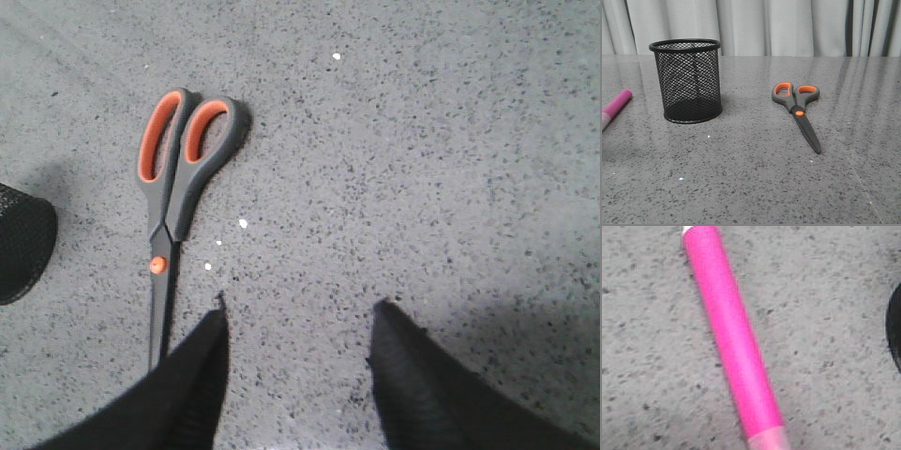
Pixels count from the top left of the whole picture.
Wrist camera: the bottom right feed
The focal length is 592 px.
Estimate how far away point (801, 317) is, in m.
0.264
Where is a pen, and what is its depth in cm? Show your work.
Pixel: (737, 365)
Edges: (726, 376), (764, 364)
Apparent span = √((764 − 726)² + (376 − 364)²) = 40 px
Real span ≈ 1.6 cm
Depth = focal length × real span / apparent span = 592 × 1.6 / 40 = 23.7 cm
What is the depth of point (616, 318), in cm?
23.5
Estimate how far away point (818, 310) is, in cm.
26.8
